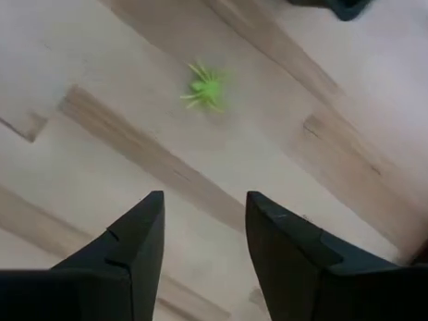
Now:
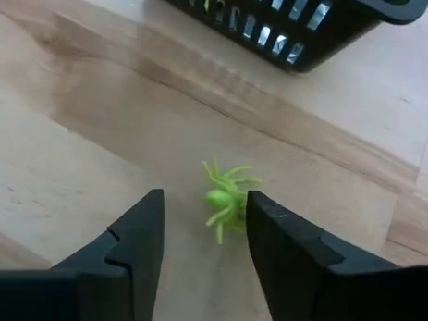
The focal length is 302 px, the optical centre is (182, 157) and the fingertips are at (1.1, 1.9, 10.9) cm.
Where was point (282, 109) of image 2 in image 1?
[271, 29]
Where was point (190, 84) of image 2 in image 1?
out of view
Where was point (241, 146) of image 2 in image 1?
[236, 53]
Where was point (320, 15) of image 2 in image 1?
out of view
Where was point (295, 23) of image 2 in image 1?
out of view
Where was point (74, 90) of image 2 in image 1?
out of view
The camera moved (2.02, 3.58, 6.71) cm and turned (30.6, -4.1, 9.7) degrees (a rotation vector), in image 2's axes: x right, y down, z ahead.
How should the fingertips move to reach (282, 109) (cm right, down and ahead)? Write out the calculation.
Match in image 1: (271, 29)
Lens distortion: small
Without the rotation = (271, 29) rotated by (-30.6, 4.1, -9.7) degrees = (279, 182)
Parallax in y = 182 - 109 = 73 px
Pixels from centre = 182 - 157 = 25 px
Depth = (focal length * move down - pixels from centre * move ahead) / parallax = (302 * 3.58 - 25 * 6.71) / 73 = (1081.16 - 167.75) / 73 = 913.41 / 73 = 12.5 cm
Right of the camera = (x - centre x) * depth / focal length = (282 - 182) * 12.5 / 302 = 4.1 cm
Down from the camera = (y - centre y) * depth / focal length = (109 - 157) * 12.5 / 302 = -2.0 cm
From the fingertips = (right, down, depth) - fingertips = (4.1, -2.0, 12.5) - (1.1, 1.9, 10.9) = (3.0, -3.9, 1.6) cm
Between the fingers? no
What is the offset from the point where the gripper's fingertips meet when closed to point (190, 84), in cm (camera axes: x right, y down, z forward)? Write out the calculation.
Match in image 1: out of view, so can't triangulate
Estimated depth ~ 12.7 cm
Right of the camera = (x - centre x) * depth / focal length = (190 - 182) * 12.7 / 302 = 0.3 cm
Down from the camera = (y - centre y) * depth / focal length = (84 - 157) * 12.7 / 302 = -3.1 cm
From the fingertips = (right, down, depth) - fingertips = (0.3, -3.1, 12.7) - (1.1, 1.9, 10.9) = (-0.8, -5.0, 1.8) cm
Between the fingers? no
